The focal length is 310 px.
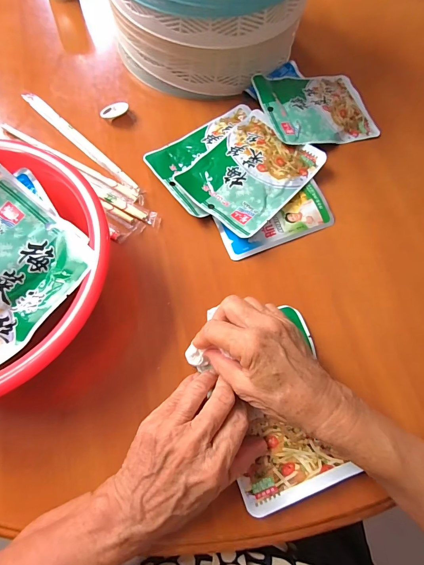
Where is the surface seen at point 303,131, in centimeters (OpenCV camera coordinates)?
(10.9, -18.1, 37.6)

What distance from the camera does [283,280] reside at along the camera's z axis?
327 mm

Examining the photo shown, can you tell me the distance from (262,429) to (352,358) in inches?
4.41

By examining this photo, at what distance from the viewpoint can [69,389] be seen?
285 mm

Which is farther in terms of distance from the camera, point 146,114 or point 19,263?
point 146,114

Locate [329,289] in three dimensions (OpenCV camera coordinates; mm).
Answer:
(121, 7, 325)

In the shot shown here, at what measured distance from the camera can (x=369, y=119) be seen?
410mm

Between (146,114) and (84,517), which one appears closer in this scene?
(84,517)

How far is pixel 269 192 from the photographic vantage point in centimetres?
34.7

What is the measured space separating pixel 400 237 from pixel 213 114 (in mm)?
272

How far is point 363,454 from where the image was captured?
21.4 cm

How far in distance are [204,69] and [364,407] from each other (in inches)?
15.91

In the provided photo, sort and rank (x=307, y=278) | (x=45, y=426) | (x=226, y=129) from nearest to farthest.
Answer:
(x=45, y=426) → (x=307, y=278) → (x=226, y=129)

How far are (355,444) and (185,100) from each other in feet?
1.40

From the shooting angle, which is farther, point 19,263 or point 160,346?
point 160,346

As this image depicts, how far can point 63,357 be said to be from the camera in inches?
11.51

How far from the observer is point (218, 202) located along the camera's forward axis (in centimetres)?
34.2

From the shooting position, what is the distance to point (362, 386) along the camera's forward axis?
295 mm

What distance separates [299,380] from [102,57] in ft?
1.62

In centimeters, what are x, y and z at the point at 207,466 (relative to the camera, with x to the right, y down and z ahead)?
(-0.3, 12.9, 21.9)

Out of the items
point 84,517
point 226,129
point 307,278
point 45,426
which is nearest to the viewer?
point 84,517

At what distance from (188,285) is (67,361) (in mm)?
134

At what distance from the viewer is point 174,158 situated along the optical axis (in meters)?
0.38
